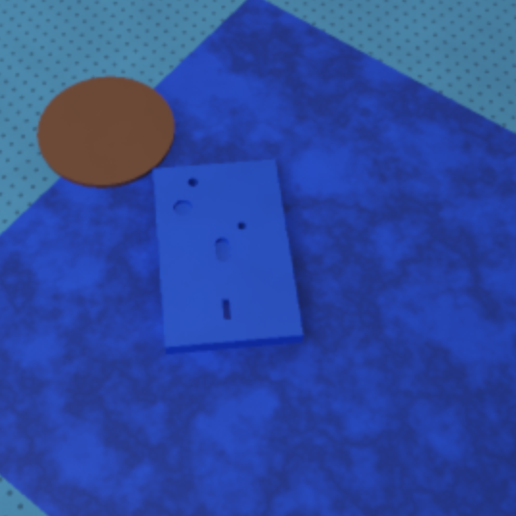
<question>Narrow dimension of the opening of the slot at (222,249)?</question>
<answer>0.9 cm</answer>
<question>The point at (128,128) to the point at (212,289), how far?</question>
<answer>13.8 cm</answer>
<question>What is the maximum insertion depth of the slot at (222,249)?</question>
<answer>0.4 cm</answer>
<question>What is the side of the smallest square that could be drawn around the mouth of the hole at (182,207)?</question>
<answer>1.2 cm</answer>
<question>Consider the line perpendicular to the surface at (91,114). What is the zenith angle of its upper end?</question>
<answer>0°</answer>
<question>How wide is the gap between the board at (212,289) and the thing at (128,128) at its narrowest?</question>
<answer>0.5 cm</answer>
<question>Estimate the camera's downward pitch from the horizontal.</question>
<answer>60°</answer>
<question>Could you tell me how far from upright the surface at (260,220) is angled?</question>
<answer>90°</answer>
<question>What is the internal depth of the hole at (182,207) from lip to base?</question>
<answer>0.4 cm</answer>
